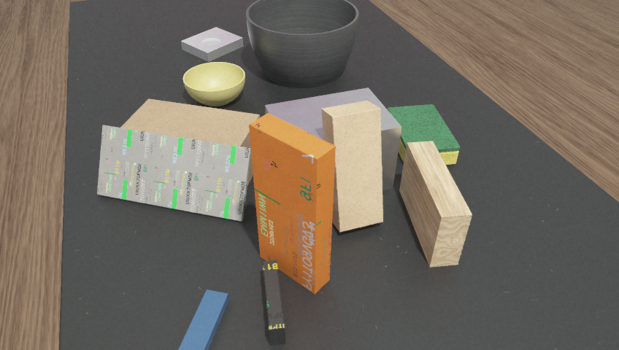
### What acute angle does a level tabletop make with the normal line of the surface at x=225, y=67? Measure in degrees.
about 8 deg

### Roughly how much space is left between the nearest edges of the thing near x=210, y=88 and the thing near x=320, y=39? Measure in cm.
about 3.1 centimeters

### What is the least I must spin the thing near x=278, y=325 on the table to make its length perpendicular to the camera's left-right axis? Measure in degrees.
about 8 deg

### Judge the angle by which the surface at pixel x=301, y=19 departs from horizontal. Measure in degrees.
about 79 deg

